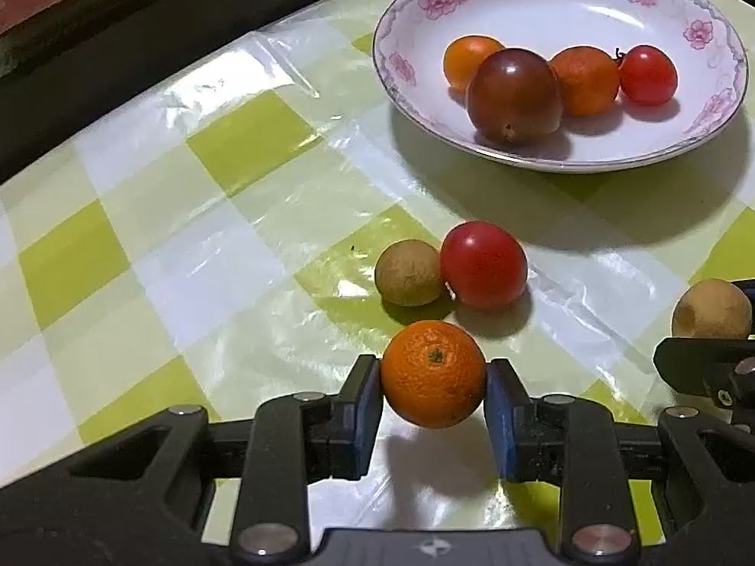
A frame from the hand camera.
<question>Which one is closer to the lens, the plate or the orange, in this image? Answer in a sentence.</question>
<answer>The orange is nearer the lens.</answer>
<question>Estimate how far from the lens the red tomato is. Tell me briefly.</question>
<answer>19.2 cm from the camera.</answer>
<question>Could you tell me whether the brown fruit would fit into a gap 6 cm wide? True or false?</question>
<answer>true</answer>
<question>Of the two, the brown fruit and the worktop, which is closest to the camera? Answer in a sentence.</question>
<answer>I'd say the brown fruit.</answer>
